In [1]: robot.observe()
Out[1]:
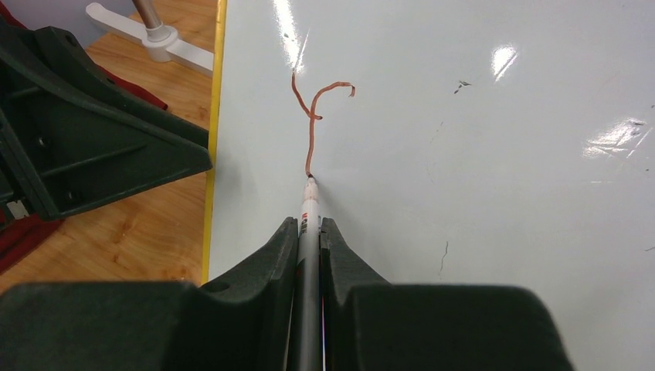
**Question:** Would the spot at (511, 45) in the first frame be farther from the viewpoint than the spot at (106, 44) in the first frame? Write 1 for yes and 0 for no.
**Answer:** 0

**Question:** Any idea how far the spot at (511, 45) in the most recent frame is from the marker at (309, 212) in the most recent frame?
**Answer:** 0.116m

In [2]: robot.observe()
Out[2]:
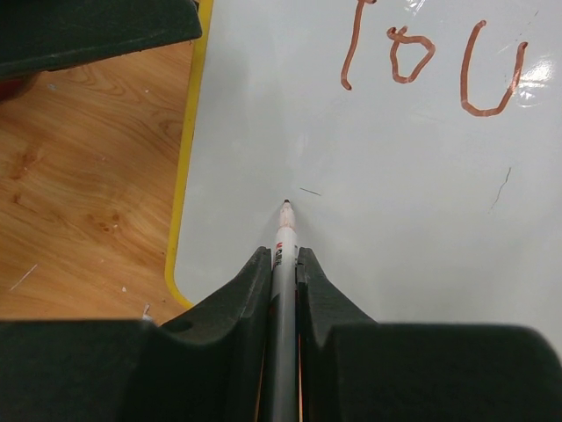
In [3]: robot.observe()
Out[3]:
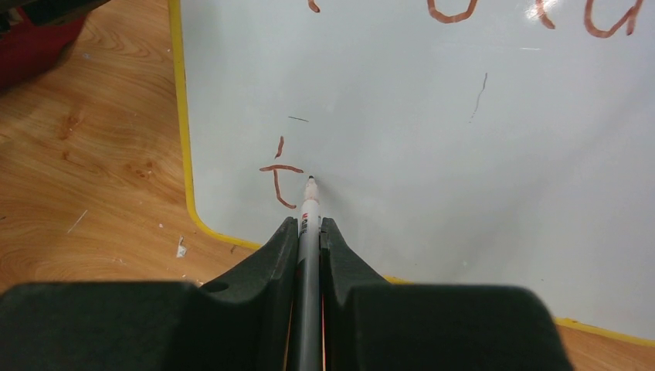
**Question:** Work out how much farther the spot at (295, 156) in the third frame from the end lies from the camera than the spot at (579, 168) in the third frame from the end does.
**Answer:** 0.042m

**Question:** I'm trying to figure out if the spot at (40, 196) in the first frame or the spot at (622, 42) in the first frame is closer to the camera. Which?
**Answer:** the spot at (622, 42) in the first frame

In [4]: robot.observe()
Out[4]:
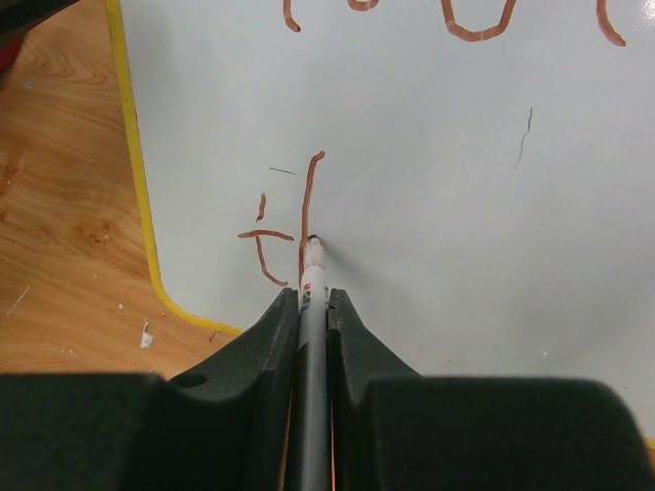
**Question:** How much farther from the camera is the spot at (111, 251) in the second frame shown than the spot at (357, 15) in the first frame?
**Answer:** 0.129m

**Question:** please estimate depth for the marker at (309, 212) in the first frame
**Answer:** 0.151m

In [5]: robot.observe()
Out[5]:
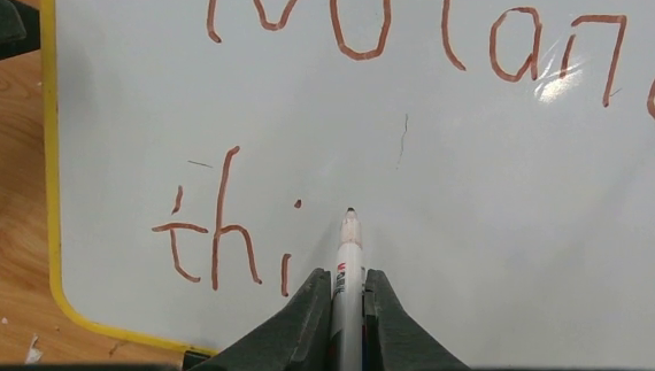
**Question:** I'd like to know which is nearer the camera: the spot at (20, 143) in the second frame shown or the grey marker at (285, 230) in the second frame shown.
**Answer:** the grey marker at (285, 230) in the second frame shown

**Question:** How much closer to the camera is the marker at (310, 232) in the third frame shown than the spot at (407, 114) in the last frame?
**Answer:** 0.078m

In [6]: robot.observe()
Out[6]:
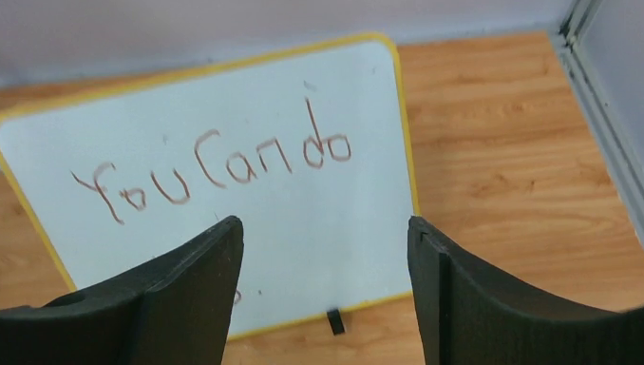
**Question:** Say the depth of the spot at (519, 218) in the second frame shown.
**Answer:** 0.177m

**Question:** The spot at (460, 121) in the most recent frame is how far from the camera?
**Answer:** 0.575m

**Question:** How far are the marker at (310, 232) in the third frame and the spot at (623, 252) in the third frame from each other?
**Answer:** 0.184m

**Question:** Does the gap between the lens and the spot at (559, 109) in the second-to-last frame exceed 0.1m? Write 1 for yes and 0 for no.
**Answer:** 1

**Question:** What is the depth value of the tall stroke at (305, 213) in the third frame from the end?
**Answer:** 0.188m

